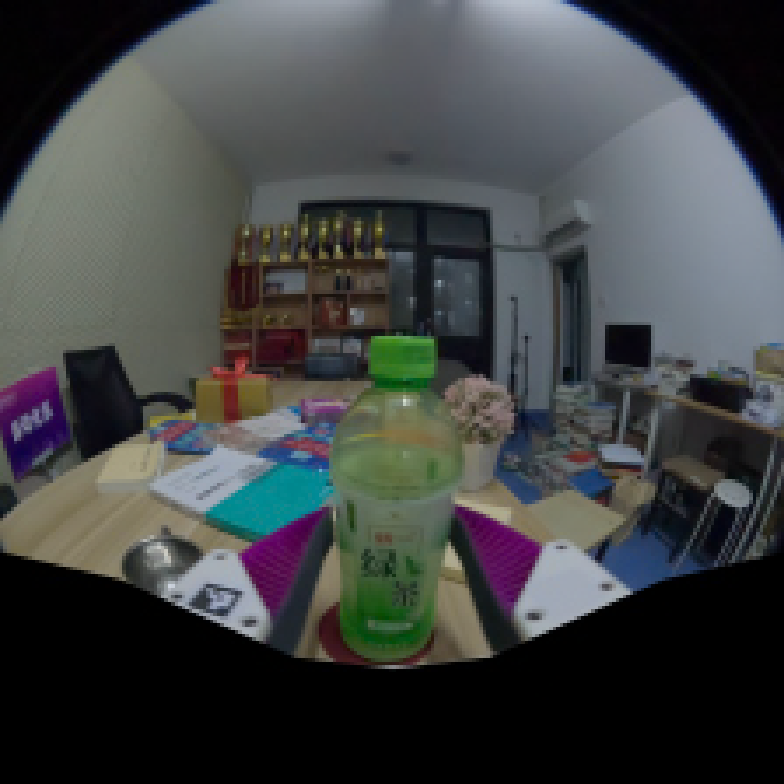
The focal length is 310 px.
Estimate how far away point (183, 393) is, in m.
2.15
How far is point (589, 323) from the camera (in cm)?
286.8
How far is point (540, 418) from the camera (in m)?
3.54
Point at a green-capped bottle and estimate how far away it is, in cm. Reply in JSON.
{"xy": [397, 460], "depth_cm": 10.8}
